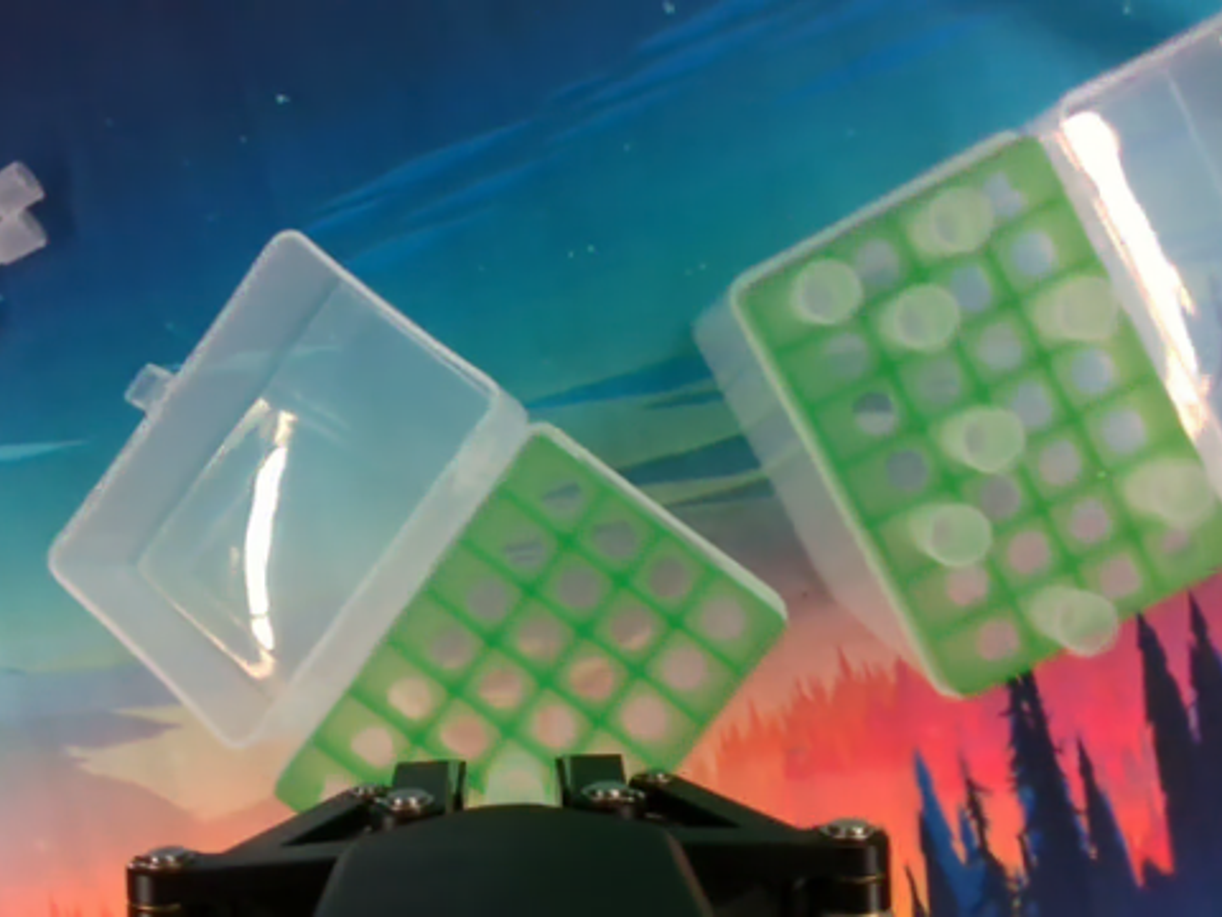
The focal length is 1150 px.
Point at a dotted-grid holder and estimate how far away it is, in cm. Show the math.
Position in the image: (943, 334)
Endpoints: (879, 213), (1102, 648)
Span in pixels = sqrt((1102 - 879)^2 + (648 - 213)^2) = 489 px
Physical span: about 12.1 cm
Depth = focal length * physical span / span in pixels = 1150 * 12.1 / 489 = 28.5 cm
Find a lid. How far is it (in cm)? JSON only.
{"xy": [281, 505], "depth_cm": 44.0}
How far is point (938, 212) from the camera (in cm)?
28.7
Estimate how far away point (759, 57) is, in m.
0.424
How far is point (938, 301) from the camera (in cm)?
28.8
